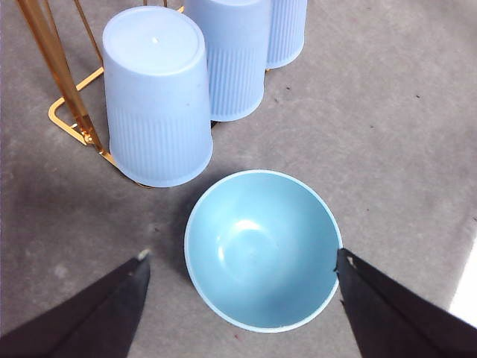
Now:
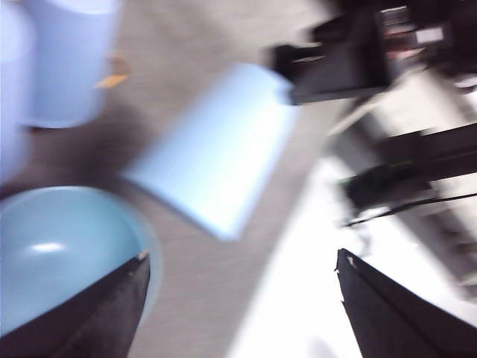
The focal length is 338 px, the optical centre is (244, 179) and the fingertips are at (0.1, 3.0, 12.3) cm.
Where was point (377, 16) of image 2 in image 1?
out of view
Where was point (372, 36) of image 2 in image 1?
out of view
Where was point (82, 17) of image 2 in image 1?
[243, 10]
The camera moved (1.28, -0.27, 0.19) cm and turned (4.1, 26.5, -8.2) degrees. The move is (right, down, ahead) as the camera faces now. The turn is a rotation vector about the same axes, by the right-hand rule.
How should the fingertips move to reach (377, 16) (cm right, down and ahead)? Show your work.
In image 1: out of view, so can't triangulate
Estimated depth ≈ 22.9 cm
Right of the camera = (x - centre x) * depth / focal length = (377 - 244) * 22.9 / 338 = 9.0 cm
Down from the camera = (y - centre y) * depth / focal length = (16 - 179) * 22.9 / 338 = -11.0 cm
From the fingertips = (right, down, depth) - fingertips = (9.0, -11.0, 22.9) - (0.1, 3.0, 12.3) = (8.9, -14.0, 10.6) cm
Between the fingers? no
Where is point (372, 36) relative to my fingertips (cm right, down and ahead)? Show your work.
In image 1: out of view, so can't triangulate
Estimated depth ≈ 23.5 cm
Right of the camera ≈ 8.8 cm
Down from the camera ≈ -9.8 cm
From the fingertips = (right, down, depth) - fingertips = (8.8, -9.8, 23.5) - (0.1, 3.0, 12.3) = (8.7, -12.8, 11.2) cm
Between the fingers? no
